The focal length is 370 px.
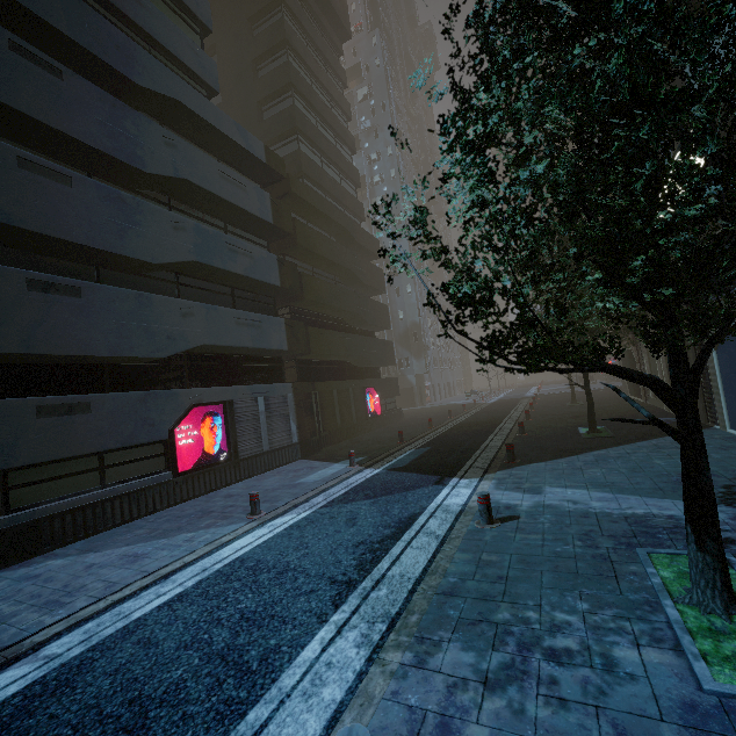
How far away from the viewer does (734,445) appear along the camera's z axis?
32.2 ft

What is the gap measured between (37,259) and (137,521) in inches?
300

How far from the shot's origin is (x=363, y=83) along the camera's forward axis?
1931 inches

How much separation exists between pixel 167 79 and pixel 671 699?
748 inches

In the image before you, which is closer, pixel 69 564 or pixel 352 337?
pixel 69 564

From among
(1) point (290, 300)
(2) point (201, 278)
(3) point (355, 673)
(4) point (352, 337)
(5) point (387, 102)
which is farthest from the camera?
(5) point (387, 102)

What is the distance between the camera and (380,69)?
4805 cm

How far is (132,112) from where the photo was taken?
11.8 meters

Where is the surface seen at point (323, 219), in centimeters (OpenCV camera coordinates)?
(-289, -956, 2408)

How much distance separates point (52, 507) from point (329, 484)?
6705mm

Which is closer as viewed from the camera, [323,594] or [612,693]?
[612,693]

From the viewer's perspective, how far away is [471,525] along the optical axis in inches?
265

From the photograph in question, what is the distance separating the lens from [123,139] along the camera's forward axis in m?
11.4

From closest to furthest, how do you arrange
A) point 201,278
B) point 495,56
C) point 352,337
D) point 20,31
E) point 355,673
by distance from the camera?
point 355,673 < point 495,56 < point 20,31 < point 201,278 < point 352,337

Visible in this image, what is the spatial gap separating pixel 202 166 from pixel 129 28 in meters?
5.40

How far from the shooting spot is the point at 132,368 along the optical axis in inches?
472

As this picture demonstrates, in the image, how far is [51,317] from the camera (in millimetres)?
9052

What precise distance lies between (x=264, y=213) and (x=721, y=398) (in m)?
18.5

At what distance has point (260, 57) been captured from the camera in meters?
25.3

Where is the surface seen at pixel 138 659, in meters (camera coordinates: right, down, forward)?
(-2.62, 3.34, 4.23)

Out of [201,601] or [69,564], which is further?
[69,564]

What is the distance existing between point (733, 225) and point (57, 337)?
12.4 metres

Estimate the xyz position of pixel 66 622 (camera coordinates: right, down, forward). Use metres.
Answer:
(-4.24, 3.59, 5.21)
